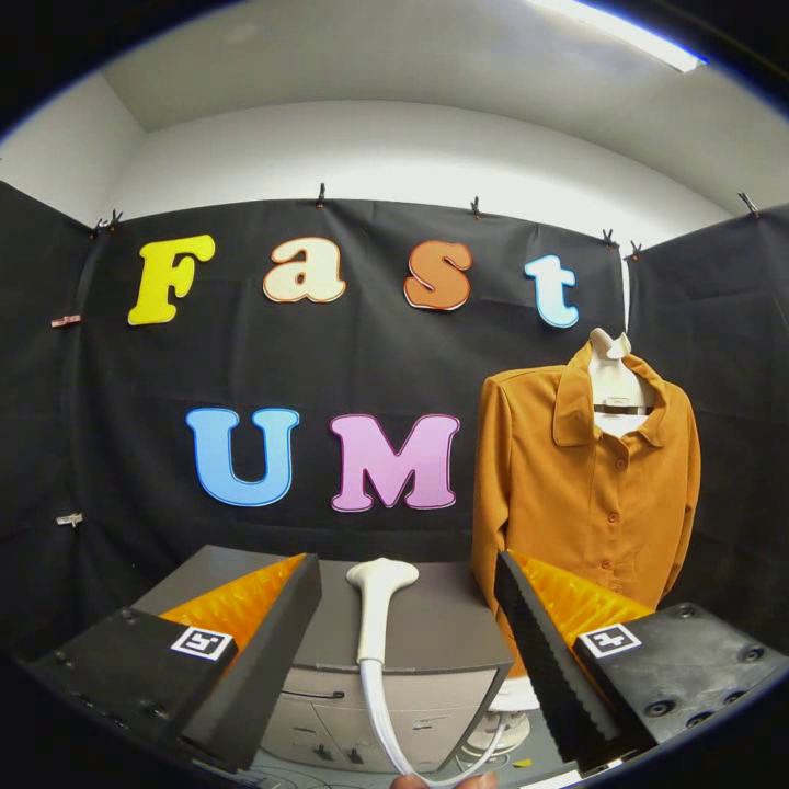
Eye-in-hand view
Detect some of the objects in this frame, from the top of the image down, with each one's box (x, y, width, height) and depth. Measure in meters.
yellow letter F: [128, 235, 88, 90], 0.797 m
orange button-up shirt: [472, 344, 228, 332], 0.466 m
blue letter U: [186, 408, 113, 98], 0.857 m
pink letter M: [331, 414, 129, 98], 0.993 m
white garment steamer: [346, 558, 160, 231], 0.492 m
white garment steamer head: [346, 558, 73, 106], 0.492 m

